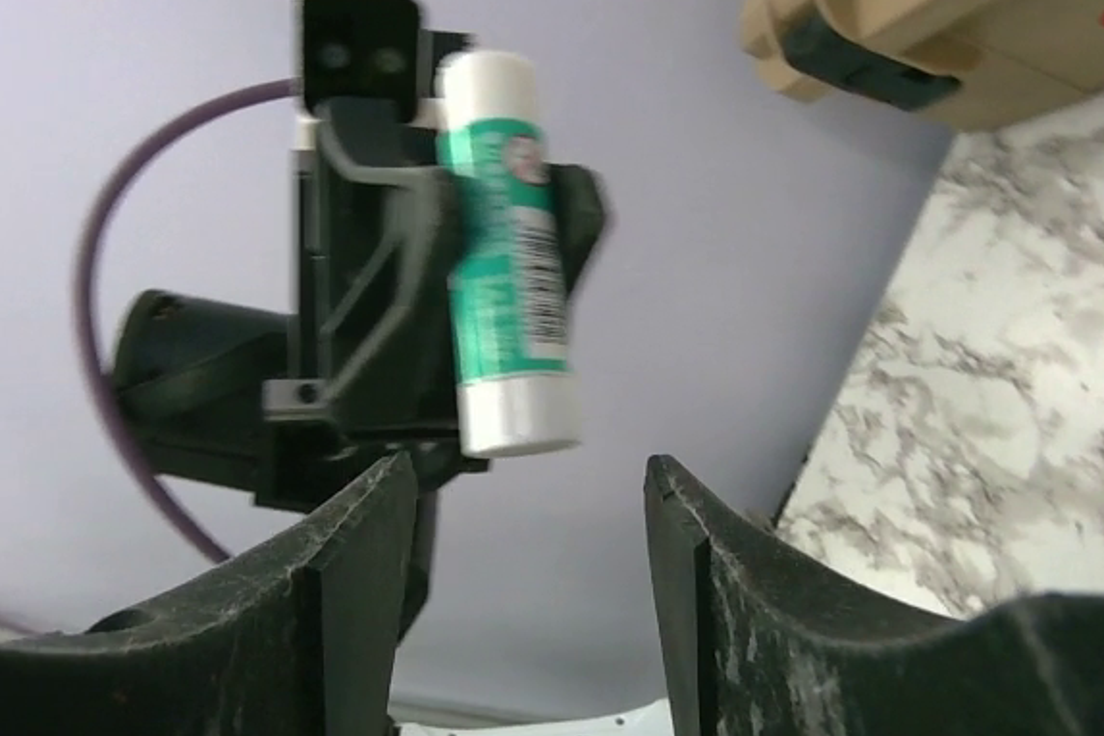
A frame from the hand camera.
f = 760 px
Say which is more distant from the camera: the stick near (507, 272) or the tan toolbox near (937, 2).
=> the tan toolbox
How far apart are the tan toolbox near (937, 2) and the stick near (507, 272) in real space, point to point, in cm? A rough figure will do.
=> 37 cm
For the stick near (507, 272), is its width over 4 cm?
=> no
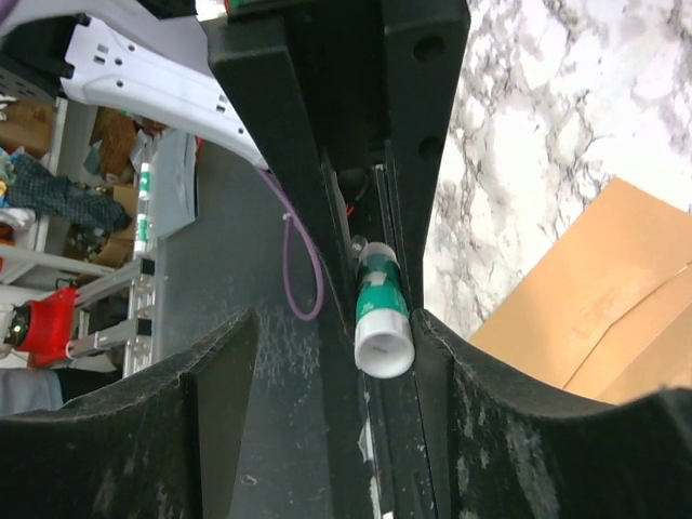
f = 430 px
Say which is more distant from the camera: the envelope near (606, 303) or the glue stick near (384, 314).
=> the envelope
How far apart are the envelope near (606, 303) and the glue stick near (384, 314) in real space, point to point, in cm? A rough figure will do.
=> 30 cm
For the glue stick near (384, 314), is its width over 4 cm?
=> no
